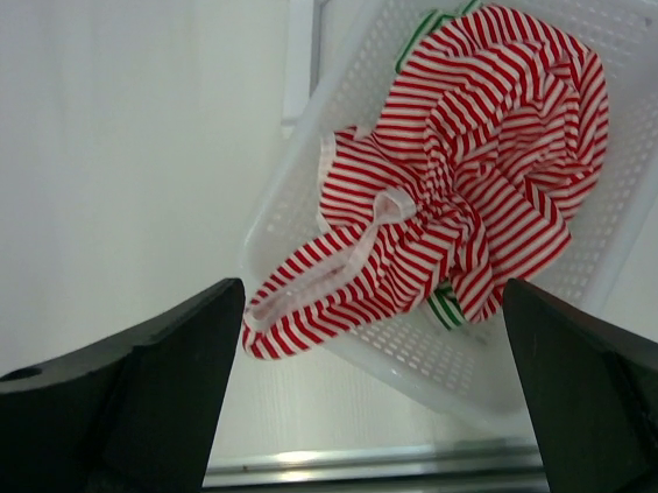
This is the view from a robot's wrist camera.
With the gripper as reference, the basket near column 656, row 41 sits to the right.
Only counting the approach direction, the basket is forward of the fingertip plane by 0.256 metres.
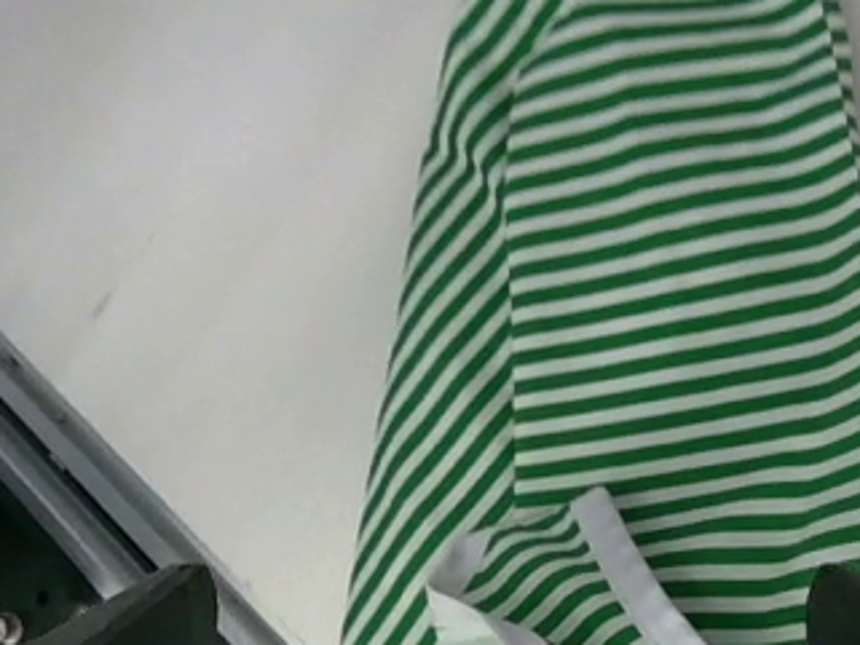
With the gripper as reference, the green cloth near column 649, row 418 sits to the right.
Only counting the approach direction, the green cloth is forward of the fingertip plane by 0.145 metres.
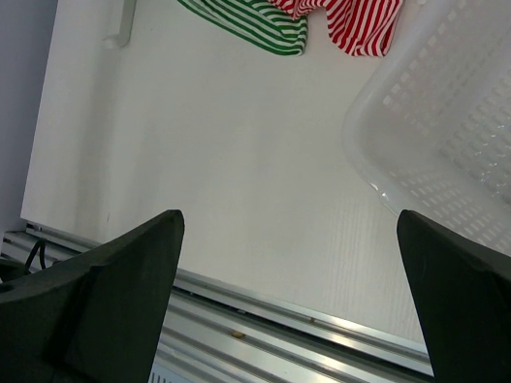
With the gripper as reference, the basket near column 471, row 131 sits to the right.
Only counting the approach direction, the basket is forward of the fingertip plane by 0.154 metres.
